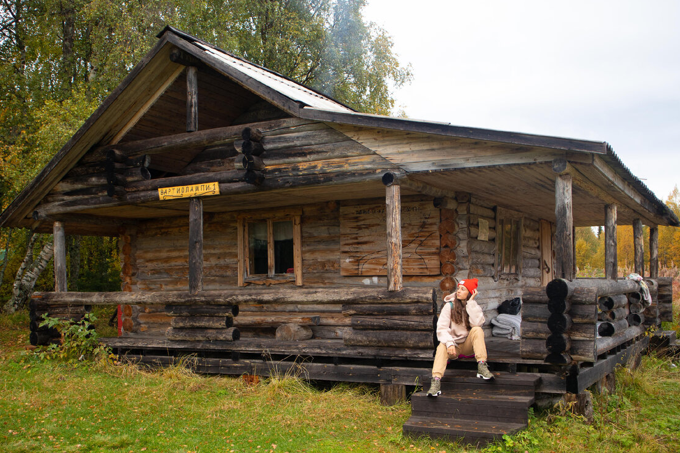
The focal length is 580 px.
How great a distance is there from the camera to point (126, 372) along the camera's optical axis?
9.91 m

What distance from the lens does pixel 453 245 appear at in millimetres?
9911

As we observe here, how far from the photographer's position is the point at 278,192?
32.2 ft

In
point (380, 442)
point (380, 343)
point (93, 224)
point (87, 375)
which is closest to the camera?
point (380, 442)

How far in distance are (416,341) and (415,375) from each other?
47cm

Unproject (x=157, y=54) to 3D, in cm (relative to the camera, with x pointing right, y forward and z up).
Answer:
(-306, 972, 289)

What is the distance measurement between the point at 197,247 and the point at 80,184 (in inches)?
118

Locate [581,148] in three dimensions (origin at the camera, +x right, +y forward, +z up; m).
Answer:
(2.82, 6.77, 0.92)

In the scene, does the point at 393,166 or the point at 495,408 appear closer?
the point at 495,408

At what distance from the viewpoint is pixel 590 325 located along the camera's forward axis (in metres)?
6.81

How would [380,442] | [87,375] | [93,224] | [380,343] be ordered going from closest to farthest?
[380,442] → [380,343] → [87,375] → [93,224]

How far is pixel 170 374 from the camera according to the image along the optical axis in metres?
9.30

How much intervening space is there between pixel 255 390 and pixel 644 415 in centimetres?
537

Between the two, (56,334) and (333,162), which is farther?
(56,334)

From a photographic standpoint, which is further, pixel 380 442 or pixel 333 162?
pixel 333 162

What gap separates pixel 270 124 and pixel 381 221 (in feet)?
9.12

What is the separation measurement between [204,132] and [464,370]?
5.56 meters

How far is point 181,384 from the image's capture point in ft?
29.5

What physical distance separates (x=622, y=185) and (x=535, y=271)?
5.53 metres

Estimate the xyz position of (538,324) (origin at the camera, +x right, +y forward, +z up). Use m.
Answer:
(2.40, 7.00, -1.19)

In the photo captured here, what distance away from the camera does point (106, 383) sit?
9.20 metres

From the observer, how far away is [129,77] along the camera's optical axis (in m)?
9.71

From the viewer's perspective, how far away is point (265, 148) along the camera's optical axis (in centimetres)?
932
